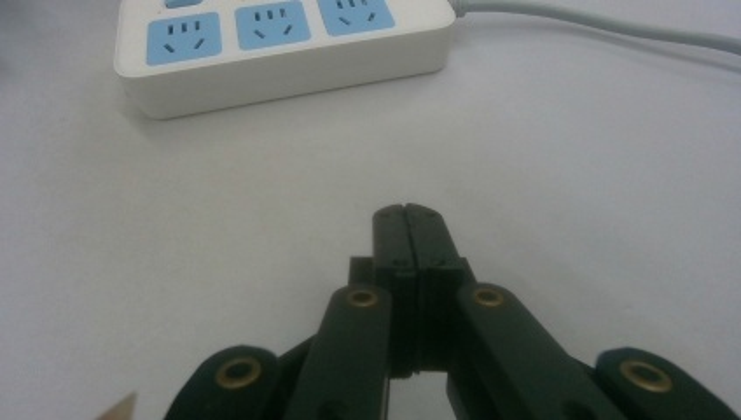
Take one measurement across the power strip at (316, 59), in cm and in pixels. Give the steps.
Actual span ≈ 16.1 cm
Endpoints: (116, 59), (444, 59)
Span in the image = 444 - 116 = 328 px
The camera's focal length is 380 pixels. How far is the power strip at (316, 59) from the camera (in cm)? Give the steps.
Depth = focal length · actual span / span in the image = 380 · 16.1 / 328 = 18.7 cm
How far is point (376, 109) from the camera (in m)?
0.20
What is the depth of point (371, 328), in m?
0.06
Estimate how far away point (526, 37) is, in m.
0.23
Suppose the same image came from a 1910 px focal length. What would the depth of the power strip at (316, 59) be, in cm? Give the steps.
Depth = focal length · actual span / span in the image = 1910 · 16.1 / 328 = 93.8 cm
